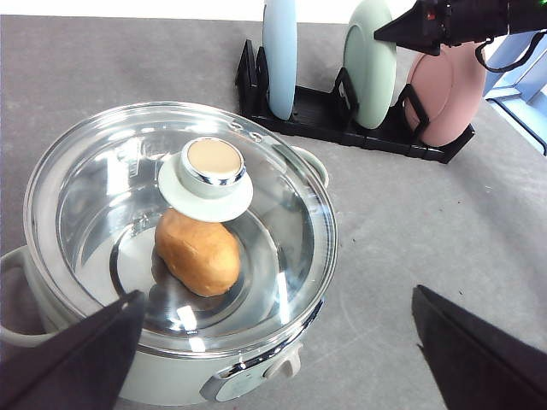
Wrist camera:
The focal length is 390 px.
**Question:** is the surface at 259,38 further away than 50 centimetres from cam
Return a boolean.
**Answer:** True

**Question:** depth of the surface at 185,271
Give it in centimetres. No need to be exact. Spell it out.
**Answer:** Thirty-four centimetres.

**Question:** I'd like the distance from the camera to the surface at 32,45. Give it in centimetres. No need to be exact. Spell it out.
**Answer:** Fifty-seven centimetres.

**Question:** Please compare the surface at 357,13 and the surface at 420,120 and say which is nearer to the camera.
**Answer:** The surface at 357,13.

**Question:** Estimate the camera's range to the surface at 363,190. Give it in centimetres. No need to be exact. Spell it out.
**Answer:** Sixty-two centimetres.

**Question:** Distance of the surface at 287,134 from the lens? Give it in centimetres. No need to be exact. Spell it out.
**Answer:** Sixty-four centimetres.

